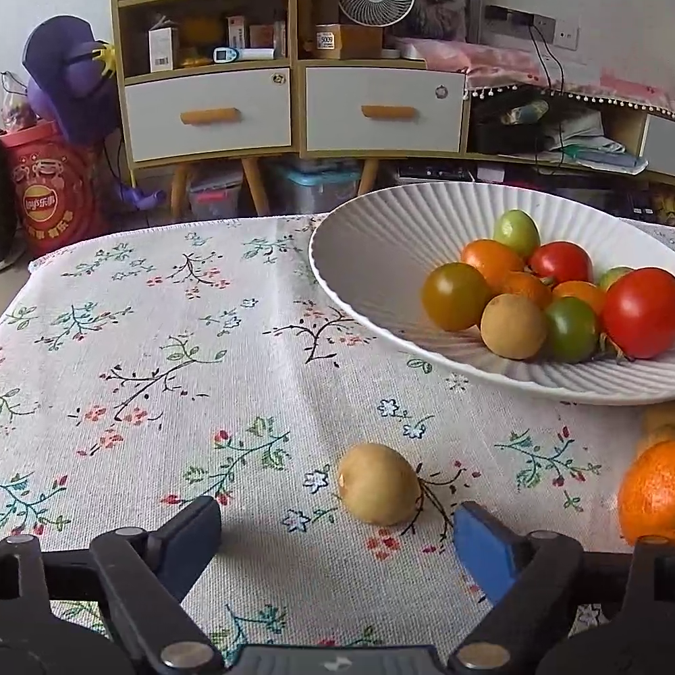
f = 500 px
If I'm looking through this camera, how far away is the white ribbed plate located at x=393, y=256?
Around 25.1 cm
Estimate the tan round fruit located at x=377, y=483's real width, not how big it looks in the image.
Around 2.6 cm
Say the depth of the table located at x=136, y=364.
Around 22.3 cm
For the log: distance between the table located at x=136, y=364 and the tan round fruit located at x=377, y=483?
Around 13.5 cm
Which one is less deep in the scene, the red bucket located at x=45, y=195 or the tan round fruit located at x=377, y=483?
The tan round fruit
